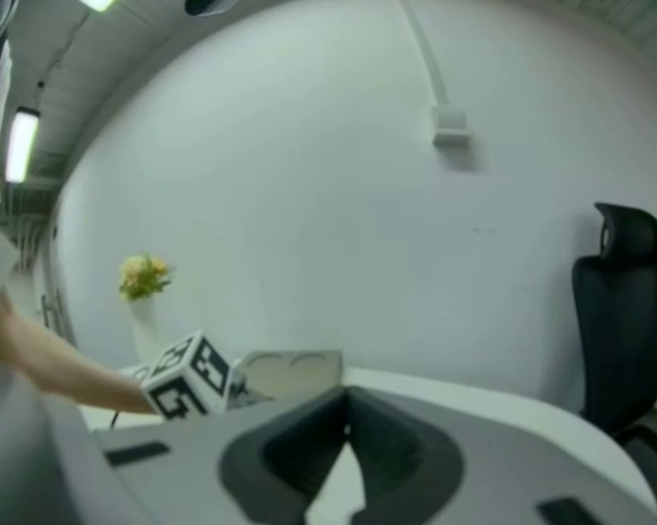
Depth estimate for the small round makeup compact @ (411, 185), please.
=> There isn't a small round makeup compact in this view.
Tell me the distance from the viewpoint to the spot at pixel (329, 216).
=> Roughly 19.5 inches.
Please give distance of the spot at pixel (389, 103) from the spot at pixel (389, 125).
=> Roughly 2.7 inches.
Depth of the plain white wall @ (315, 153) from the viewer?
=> Roughly 19.7 inches.
